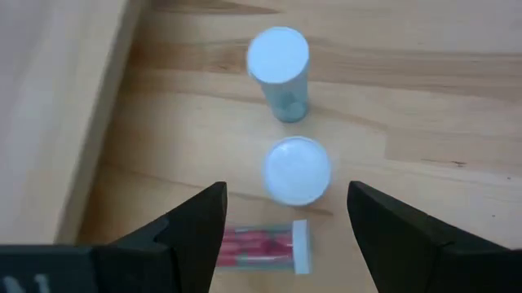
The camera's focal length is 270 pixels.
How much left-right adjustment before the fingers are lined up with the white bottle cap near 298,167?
0.002 m to the right, roughly.
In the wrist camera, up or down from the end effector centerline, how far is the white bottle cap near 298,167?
About 0.013 m up.
